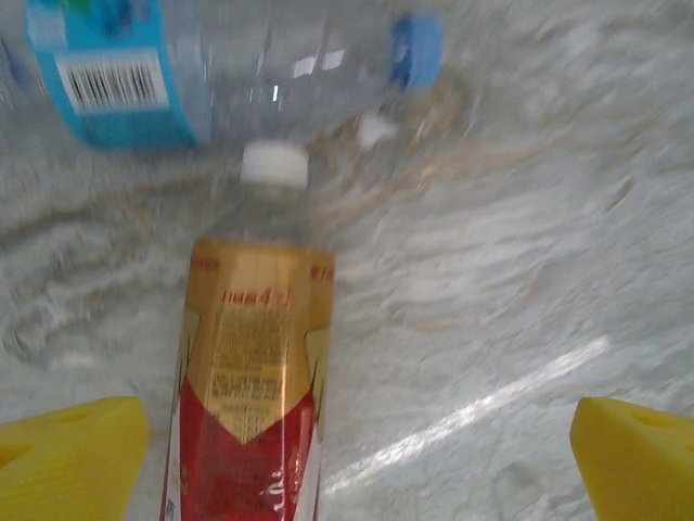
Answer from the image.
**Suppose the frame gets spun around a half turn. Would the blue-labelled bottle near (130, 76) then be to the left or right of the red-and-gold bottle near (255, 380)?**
right

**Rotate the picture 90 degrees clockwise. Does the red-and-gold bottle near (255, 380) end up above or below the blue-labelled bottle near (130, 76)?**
below

